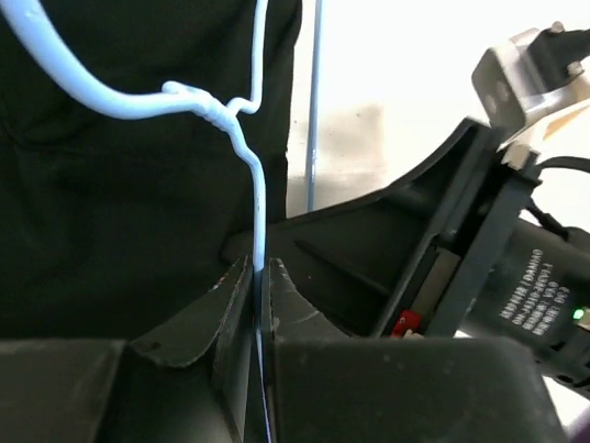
What's the distance to the trousers seen at (93,194) from the camera position? No need to be exact. Around 0.19 metres
What's the distance to the spot at pixel (135,296) from the camera position? No need to be exact. Around 0.20 metres
What's the distance to the spot at pixel (565,332) from the camera position? No need to be exact. Around 0.16 metres
What's the distance to the spot at pixel (22,106) from the camera position? No need to be exact. Around 0.17 metres
What's the distance to the spot at pixel (318,125) from the camera position? No need to be exact. Around 0.24 metres
What's the distance to the spot at pixel (448,392) from the camera position? No need to be exact. Around 0.03 metres
the depth at the spot at pixel (588,203)? No need to be exact. Around 0.40 metres
